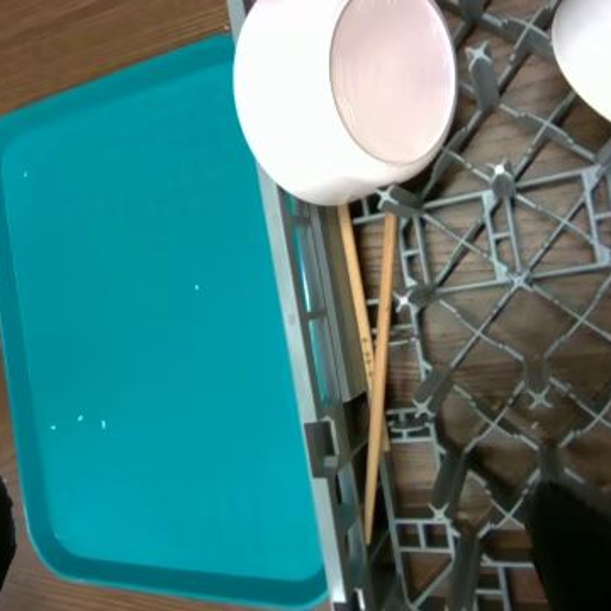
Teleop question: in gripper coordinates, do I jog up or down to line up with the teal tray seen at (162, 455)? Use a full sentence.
For pointing at the teal tray seen at (162, 455), the required vertical shift in the end effector's frame is down.

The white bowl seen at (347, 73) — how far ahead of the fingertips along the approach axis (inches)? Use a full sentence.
Ignoring sideways offset, the white bowl seen at (347, 73) is ahead of the fingertips along the tool axis by 7in.

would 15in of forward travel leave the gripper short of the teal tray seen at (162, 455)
nope

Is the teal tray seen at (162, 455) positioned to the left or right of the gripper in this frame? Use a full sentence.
From the hand's current position, the teal tray seen at (162, 455) is to the left.

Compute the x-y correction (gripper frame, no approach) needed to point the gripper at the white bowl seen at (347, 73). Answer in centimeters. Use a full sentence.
In the tool frame, pointing the fingers straight at the white bowl seen at (347, 73) calls for a shift of 3cm right and 6cm up.

